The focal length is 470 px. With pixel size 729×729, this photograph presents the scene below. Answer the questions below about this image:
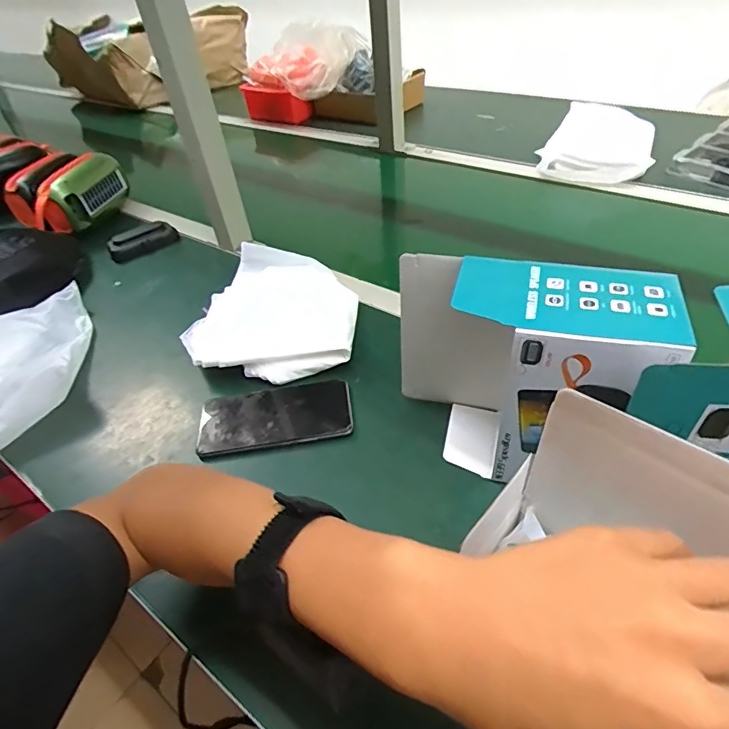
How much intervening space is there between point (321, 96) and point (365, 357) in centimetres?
85.4

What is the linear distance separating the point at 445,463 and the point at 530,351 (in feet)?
0.547

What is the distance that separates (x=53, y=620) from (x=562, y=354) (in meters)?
0.708

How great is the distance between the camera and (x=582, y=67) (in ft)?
5.705

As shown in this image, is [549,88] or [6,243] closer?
[6,243]

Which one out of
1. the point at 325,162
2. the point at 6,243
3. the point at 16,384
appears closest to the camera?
the point at 16,384

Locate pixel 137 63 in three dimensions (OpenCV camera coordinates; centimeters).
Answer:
(-63.6, -84.4, 133.2)

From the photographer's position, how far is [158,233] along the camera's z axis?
81.3 centimetres

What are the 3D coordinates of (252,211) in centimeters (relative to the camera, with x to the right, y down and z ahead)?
(-29.2, -39.8, 123.9)

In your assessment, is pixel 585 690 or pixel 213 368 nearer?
pixel 585 690

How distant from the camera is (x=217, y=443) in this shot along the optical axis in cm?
47.5

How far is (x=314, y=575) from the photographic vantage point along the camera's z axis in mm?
217

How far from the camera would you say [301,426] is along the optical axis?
19.12 inches

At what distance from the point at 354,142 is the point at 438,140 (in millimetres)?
224

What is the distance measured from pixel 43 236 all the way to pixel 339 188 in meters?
0.709

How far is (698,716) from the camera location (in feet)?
0.470

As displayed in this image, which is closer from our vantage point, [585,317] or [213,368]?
[585,317]

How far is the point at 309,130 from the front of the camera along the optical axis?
121.5cm

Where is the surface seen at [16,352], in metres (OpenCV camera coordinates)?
(-0.431, -0.014, 0.588)

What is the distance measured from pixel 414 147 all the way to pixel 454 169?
12.2 cm

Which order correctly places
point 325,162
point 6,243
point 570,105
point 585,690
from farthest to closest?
1. point 325,162
2. point 570,105
3. point 6,243
4. point 585,690

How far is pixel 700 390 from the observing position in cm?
29.0

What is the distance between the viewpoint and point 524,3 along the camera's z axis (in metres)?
1.538
